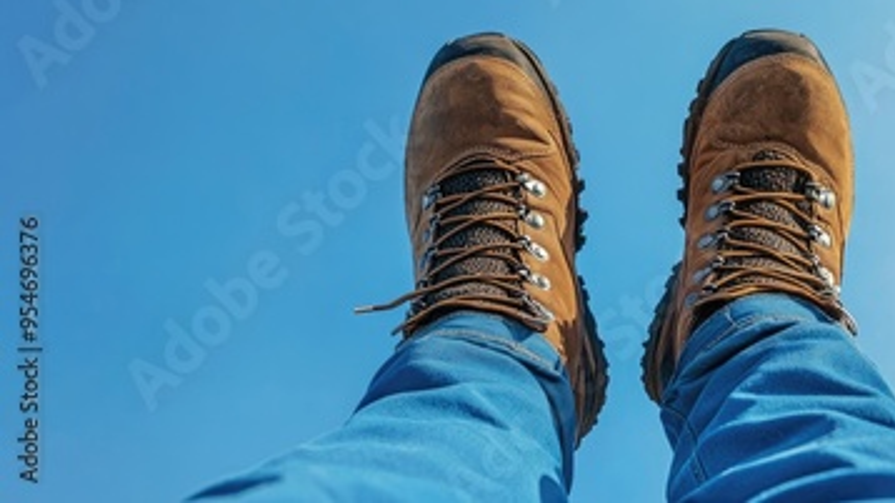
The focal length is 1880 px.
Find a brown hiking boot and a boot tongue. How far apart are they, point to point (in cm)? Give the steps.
Brown hiking boot: at (501, 203), depth ≈ 128.9 cm
Boot tongue: at (471, 233), depth ≈ 125.7 cm
Difference across the image ≈ 2.7 cm
Depth difference = 128.9 − 125.7 = 3.2 cm
Straight-line distance = √(difference across the image² + depth difference²) = √(2.7² + 3.2²) = 4.2 cm
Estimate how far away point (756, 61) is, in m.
1.376
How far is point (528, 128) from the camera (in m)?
1.350
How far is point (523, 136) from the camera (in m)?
1.347
